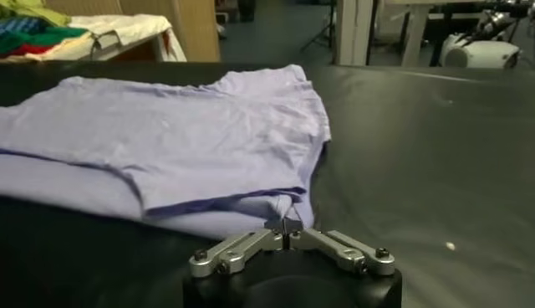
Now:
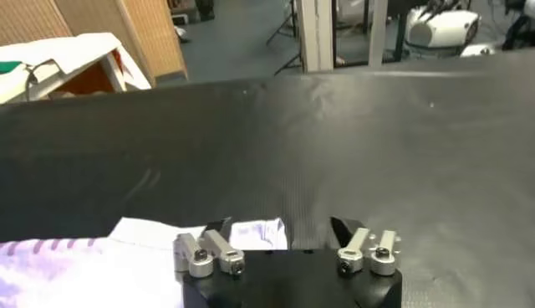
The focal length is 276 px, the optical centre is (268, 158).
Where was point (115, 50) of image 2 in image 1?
[165, 32]
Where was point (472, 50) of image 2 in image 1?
hidden
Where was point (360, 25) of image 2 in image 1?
[396, 44]
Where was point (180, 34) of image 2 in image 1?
[219, 31]
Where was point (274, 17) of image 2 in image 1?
[312, 26]
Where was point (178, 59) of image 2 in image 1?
[215, 51]
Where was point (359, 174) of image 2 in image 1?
[378, 143]
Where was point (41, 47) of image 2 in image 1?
[104, 20]
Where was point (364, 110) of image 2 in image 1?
[389, 99]
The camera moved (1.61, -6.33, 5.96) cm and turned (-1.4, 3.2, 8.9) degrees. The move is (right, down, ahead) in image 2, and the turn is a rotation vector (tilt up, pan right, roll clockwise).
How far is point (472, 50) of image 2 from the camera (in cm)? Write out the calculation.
In image 1: hidden, so can't triangulate
Depth ≈ 161.2 cm
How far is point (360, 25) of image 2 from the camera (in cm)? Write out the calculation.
In image 1: (396, 44)
Lens distortion: small
With the camera's turn undone = (396, 44) rotated by (1.4, -3.2, -8.9) degrees = (360, 22)
Parallax in y = 22 - 25 = -3 px, too small to triangulate
Depth ≈ 307.8 cm
